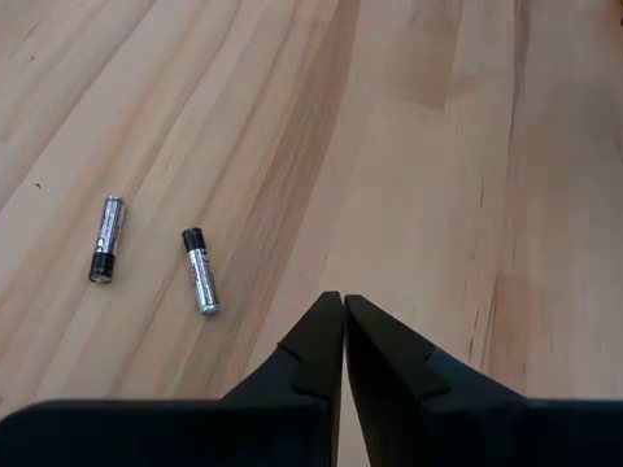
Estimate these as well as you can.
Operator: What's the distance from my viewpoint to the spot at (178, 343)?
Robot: The depth is 0.191 m.
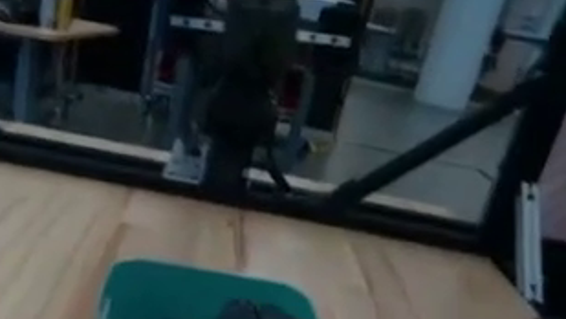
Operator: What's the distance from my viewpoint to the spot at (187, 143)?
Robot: The depth is 0.883 m.
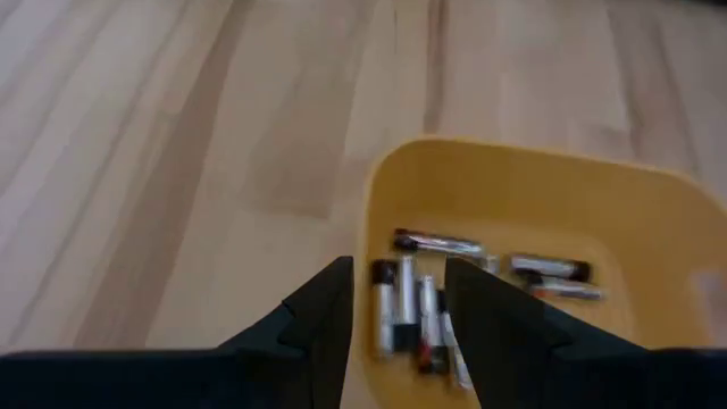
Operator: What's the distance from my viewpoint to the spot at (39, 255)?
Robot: The depth is 0.162 m.
